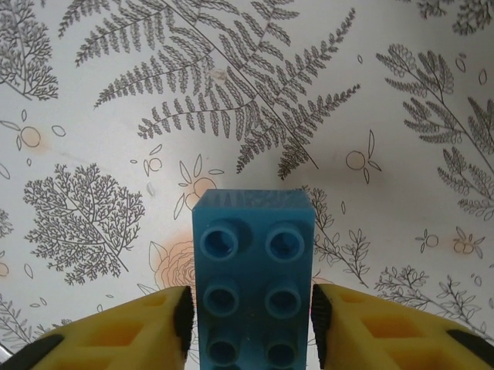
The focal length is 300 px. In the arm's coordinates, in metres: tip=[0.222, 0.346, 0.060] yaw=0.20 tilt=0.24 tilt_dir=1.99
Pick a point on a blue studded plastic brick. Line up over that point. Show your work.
Blue studded plastic brick: at (252, 234)
Spot straight below the gripper: (253, 299)
Offset right in the image ≈ 0.000 m
Offset up in the image ≈ 0.022 m
Image right, in the arm's axes = (cos(yaw), sin(yaw)) = (cos(0.20), sin(0.20)) = (0.980, 0.199)
Image up, in the arm's axes = (-sin(yaw), cos(yaw)) = (-0.199, 0.980)
Move = offset right × image right + offset up × image up = 0.000 × (0.980, 0.199) + 0.022 × (-0.199, 0.980) = (-0.004, 0.022) m
Target = tip + move = (0.222, 0.346) + (-0.004, 0.022) = (0.218, 0.368) m
Distance to move = √((-0.004)² + 0.022²) = 0.022 m
Lined up already (within 0.02 m)? 0.022 ≥ 0.02, so no
